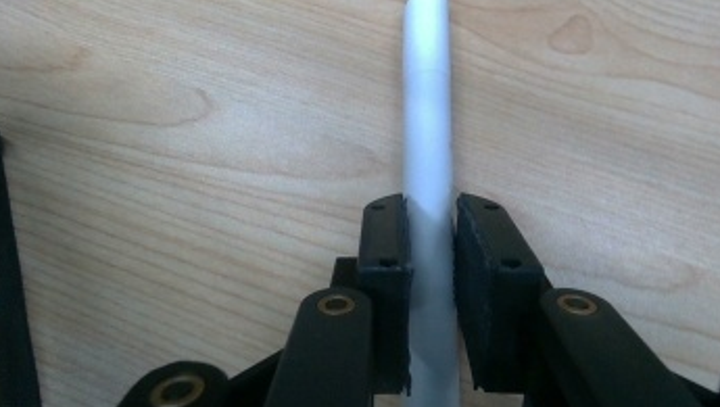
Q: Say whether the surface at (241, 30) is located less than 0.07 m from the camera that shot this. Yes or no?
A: no
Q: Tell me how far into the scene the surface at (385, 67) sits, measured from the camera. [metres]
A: 0.130
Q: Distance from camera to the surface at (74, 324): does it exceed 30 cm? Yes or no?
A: no
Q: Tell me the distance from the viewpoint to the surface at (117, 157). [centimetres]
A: 12.6
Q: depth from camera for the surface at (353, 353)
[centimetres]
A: 6.1
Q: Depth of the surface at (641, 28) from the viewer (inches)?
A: 5.1
